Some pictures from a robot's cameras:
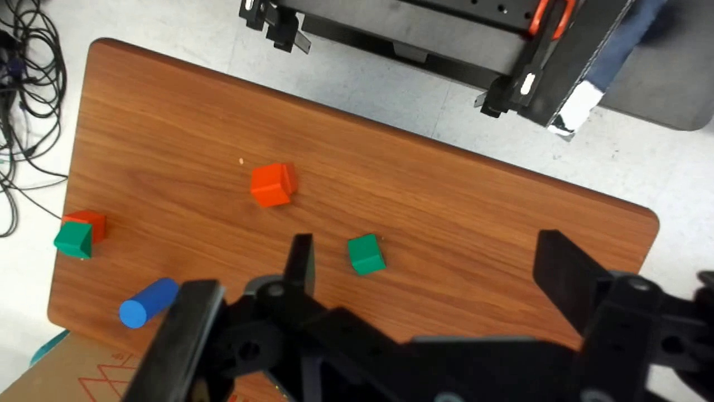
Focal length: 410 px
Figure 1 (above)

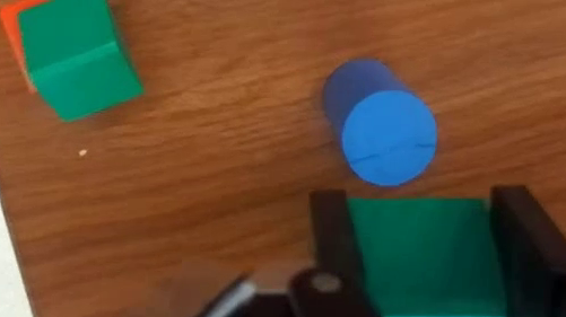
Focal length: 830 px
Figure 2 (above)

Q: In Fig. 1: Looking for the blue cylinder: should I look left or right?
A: left
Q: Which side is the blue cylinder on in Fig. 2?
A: right
